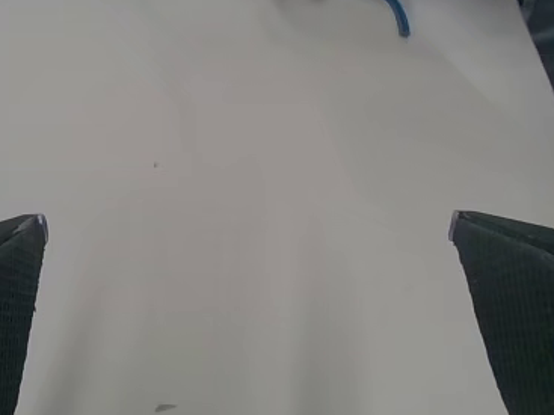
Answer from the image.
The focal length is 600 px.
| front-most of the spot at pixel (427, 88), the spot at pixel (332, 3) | the spot at pixel (427, 88) |
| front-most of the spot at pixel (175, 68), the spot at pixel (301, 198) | the spot at pixel (301, 198) |
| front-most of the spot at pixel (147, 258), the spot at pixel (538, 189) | the spot at pixel (147, 258) |
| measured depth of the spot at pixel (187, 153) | 29 centimeters |
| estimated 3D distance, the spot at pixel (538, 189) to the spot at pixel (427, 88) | 9 centimeters |
